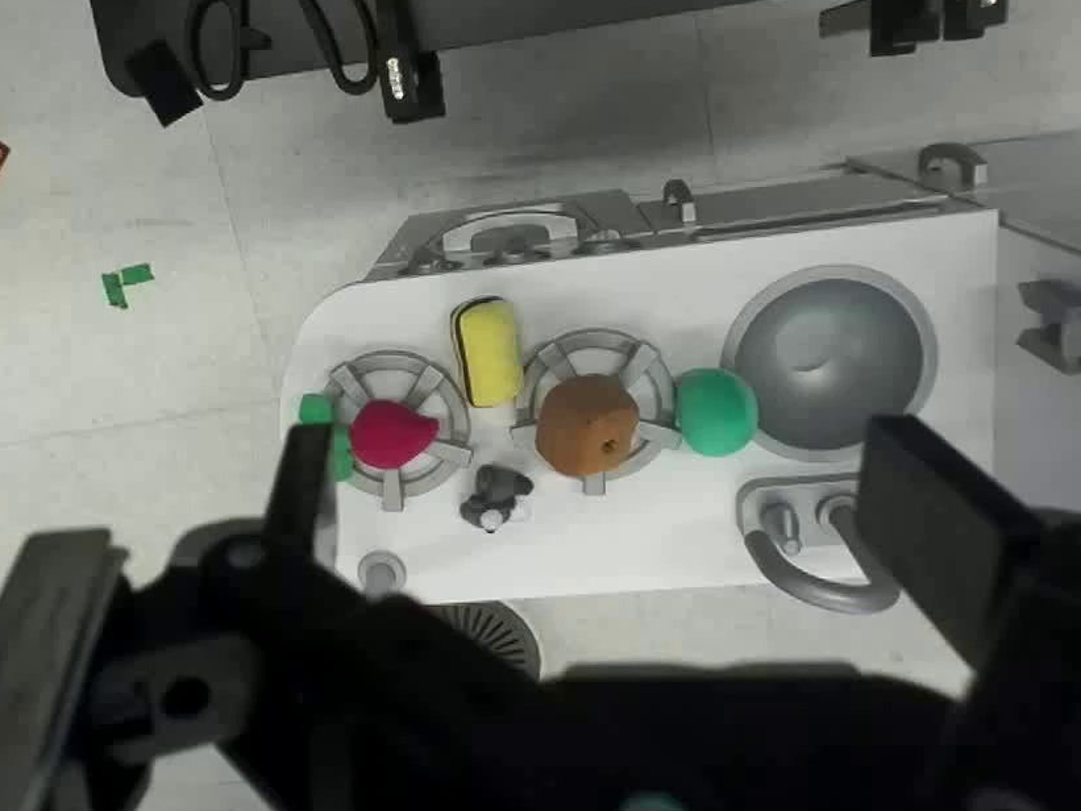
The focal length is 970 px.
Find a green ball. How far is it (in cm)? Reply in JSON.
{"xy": [715, 412], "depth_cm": 74.7}
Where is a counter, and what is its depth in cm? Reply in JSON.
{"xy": [681, 547], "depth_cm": 85.0}
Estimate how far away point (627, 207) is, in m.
1.01
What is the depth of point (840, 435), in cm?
80.3
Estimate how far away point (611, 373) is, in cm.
80.8
